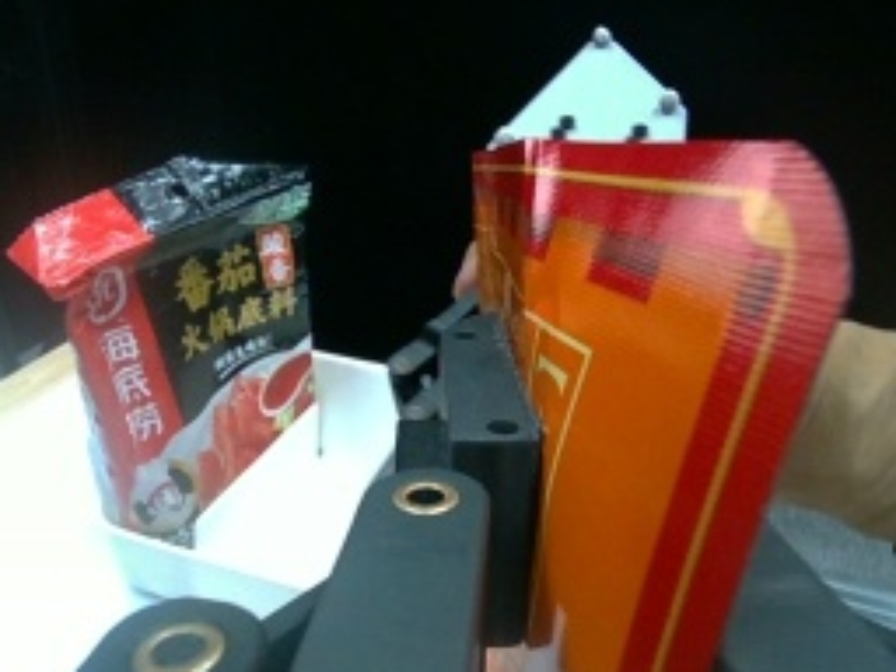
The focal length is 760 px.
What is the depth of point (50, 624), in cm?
38.5
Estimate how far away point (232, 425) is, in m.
0.410
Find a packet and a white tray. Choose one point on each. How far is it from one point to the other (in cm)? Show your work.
Packet: at (166, 257), depth ≈ 35.2 cm
White tray: at (274, 526), depth ≈ 45.0 cm
Gap in the image plane ≈ 14.2 cm
Depth gap = 45.0 - 35.2 = 9.8 cm
Straight-line distance = √(gap in the image plane² + depth gap²) = √(14.2² + 9.8²) = 17.3 cm
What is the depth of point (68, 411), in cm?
55.7
